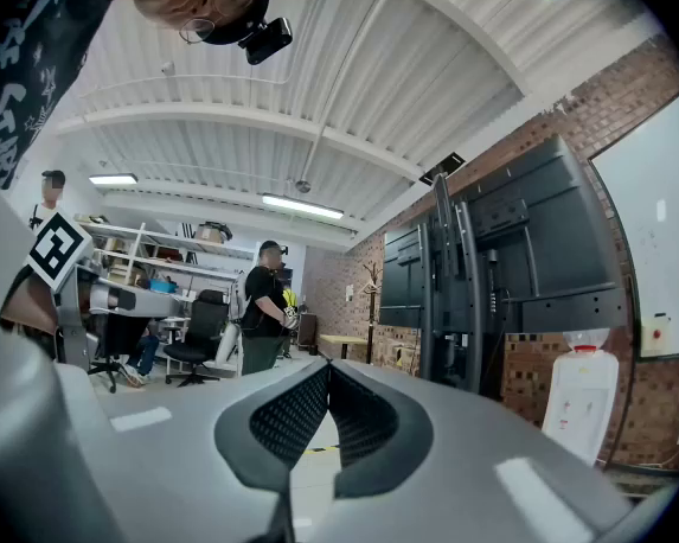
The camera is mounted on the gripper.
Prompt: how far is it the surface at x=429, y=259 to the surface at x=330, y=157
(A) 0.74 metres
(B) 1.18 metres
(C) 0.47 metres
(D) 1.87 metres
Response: D

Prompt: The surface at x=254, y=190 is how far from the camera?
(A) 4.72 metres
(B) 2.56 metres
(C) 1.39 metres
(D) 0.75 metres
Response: B

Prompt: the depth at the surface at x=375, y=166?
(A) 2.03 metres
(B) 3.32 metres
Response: A

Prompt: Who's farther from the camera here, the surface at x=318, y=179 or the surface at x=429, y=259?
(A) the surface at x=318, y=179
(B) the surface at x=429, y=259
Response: A

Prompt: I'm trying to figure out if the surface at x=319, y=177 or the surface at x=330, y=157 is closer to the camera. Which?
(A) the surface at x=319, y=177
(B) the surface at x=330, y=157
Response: B

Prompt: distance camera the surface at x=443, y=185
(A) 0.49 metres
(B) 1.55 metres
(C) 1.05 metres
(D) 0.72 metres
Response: D

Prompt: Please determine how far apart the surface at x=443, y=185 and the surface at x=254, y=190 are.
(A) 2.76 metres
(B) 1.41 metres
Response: A

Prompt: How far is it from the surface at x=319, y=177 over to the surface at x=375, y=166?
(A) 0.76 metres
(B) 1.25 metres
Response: A

